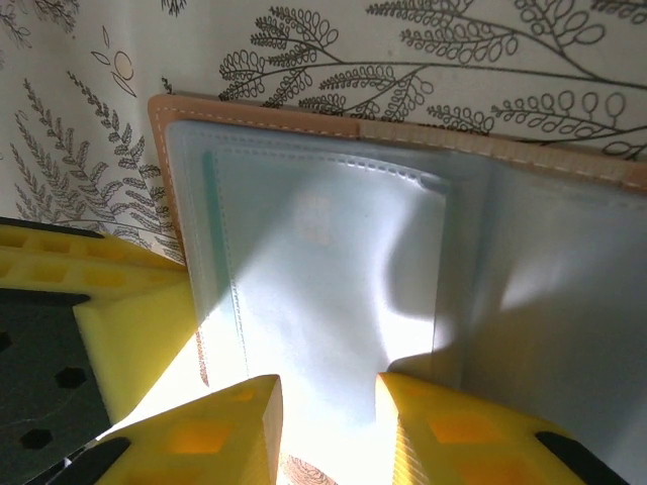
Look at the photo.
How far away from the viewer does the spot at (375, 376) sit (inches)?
Close to 3.7 in.
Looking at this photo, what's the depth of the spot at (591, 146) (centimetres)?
Looks like 6.0 cm.
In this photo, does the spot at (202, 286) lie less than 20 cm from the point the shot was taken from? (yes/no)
yes
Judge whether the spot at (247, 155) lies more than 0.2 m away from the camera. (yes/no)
no
